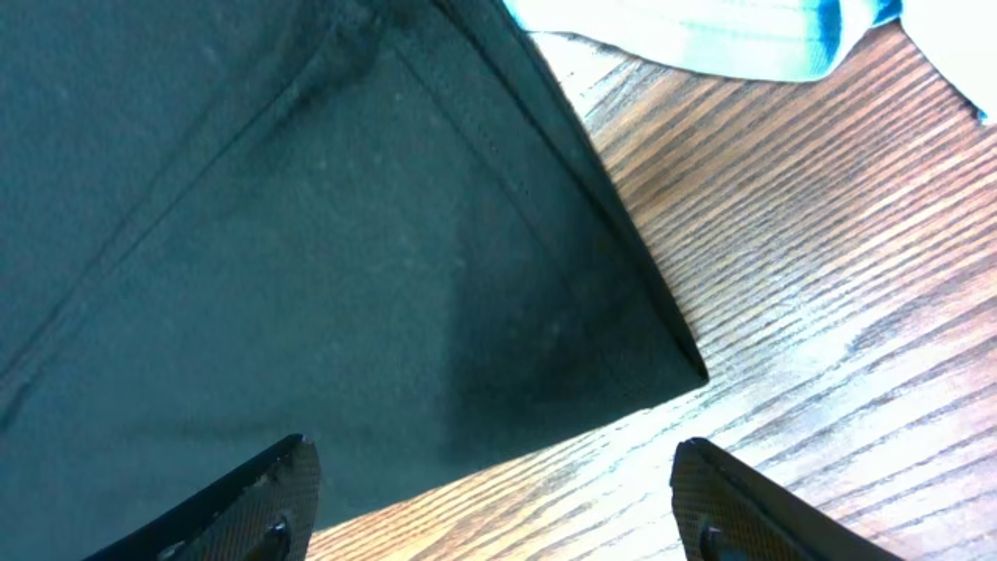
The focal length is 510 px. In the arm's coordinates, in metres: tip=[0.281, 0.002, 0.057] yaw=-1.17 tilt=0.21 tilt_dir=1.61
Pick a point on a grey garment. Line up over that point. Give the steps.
Grey garment: at (323, 254)
Spot straight below the gripper: (537, 318)
Offset right in the image ~ -0.070 m
Offset up in the image ~ 0.016 m
Image right, in the arm's axes = (cos(yaw), sin(yaw)) = (cos(-1.17), sin(-1.17)) = (0.390, -0.921)
Image up, in the arm's axes = (-sin(yaw), cos(yaw)) = (0.921, 0.390)
Move = offset right * image right + offset up * image up = -0.070 * (0.390, -0.921) + 0.016 * (0.921, 0.390) = (-0.013, 0.071) m
Target = tip + move = (0.281, 0.002) + (-0.013, 0.071) = (0.268, 0.073) m
Distance to move = sqrt((-0.013)**2 + 0.071**2) = 0.072 m
Lined up before the move (within 0.02 m)? 0.072 >= 0.02, so no
